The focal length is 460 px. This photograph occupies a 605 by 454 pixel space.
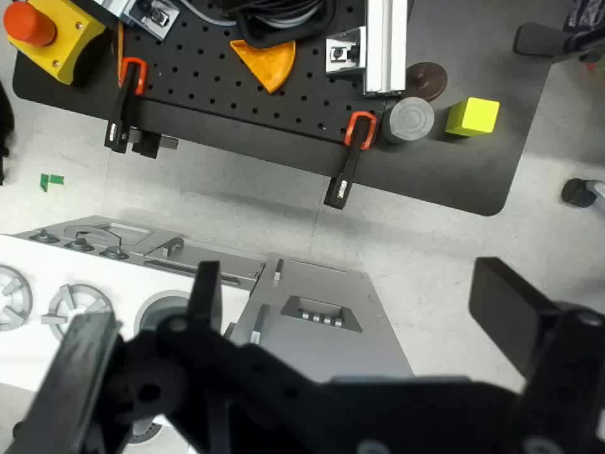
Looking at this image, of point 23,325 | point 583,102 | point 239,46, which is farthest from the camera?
point 583,102

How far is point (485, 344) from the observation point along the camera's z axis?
51.64 inches

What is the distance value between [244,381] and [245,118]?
0.481 metres

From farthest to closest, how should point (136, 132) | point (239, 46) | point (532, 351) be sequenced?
1. point (136, 132)
2. point (239, 46)
3. point (532, 351)

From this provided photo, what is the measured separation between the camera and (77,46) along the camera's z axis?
49.6cm

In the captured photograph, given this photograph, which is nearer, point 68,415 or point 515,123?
point 68,415

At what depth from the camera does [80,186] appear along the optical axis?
1.302 m

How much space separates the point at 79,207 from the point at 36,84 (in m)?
0.829

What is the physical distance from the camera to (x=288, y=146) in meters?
0.556

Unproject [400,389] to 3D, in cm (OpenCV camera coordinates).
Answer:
(2.0, 3.4, 9.8)

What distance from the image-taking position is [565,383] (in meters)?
0.092

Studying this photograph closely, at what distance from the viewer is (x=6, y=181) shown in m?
1.312

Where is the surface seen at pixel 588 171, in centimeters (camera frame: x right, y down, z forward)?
(72.0, -14.1, 123.4)

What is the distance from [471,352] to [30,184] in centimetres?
135.1

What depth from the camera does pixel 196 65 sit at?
1.745ft

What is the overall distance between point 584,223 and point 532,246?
135 mm

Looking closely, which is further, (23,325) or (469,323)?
(469,323)

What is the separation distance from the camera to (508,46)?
0.528 meters

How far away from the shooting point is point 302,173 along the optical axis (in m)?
1.267

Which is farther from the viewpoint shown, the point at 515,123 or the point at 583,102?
the point at 583,102

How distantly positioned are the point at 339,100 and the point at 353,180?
9.5 centimetres

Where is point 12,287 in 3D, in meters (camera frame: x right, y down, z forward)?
(-0.556, 0.117, 0.845)
